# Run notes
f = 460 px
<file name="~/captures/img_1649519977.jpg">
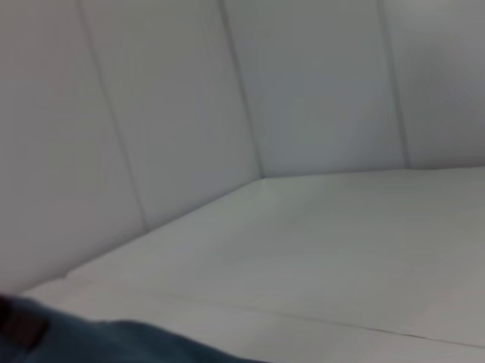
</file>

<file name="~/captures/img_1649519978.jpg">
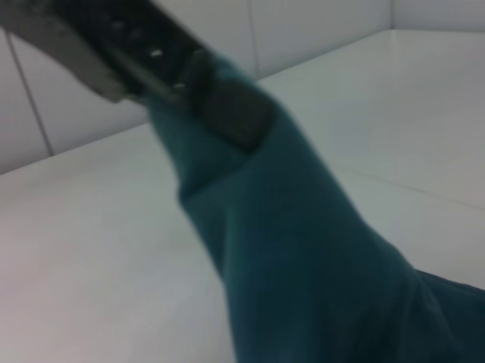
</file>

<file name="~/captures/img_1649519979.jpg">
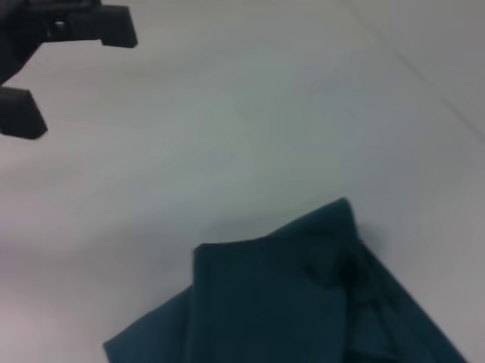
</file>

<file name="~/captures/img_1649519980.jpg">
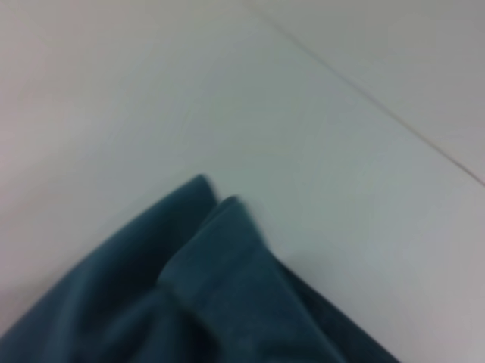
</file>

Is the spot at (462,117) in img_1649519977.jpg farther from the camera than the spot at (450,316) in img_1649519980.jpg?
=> yes
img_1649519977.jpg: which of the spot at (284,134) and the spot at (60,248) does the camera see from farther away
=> the spot at (284,134)
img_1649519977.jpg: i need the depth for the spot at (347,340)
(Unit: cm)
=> 41.2cm
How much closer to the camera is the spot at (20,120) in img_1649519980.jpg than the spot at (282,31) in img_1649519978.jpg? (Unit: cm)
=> 50.8cm
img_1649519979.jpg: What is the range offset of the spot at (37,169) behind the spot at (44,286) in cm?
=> 7.4cm
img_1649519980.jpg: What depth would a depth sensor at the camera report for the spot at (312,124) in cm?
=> 37.1cm
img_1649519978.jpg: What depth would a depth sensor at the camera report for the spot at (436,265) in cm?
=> 32.4cm
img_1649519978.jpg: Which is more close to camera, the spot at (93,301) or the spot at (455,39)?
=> the spot at (93,301)
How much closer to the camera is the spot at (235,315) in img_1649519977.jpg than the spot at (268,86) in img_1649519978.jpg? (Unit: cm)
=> 29.2cm
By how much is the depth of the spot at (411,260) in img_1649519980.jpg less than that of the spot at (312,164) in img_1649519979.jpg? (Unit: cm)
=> 13.5cm
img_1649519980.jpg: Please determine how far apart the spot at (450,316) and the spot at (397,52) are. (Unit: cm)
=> 24.9cm
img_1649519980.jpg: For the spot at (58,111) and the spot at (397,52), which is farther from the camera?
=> the spot at (397,52)
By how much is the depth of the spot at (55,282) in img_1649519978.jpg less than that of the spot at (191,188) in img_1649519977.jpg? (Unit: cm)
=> 67.7cm
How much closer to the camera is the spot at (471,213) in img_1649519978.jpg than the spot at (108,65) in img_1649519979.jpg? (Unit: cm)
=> 17.2cm
